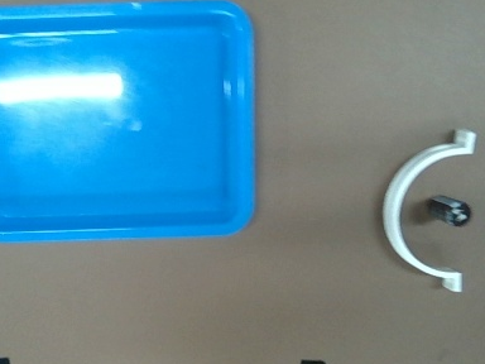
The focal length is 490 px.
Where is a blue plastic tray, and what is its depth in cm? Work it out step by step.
Pixel: (104, 114)
Endpoints: (100, 4), (106, 237)
Span in the image = √((106 − 100)² + (237 − 4)²) = 233 px
Actual span ≈ 26.0 cm
Depth = focal length × actual span ÷ span in the image = 490 × 26.0 ÷ 233 = 54.7 cm
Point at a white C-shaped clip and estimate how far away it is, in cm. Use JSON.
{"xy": [464, 143], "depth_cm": 57.3}
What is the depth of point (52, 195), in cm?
59.5
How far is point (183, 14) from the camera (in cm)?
53.4
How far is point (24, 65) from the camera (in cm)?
56.5
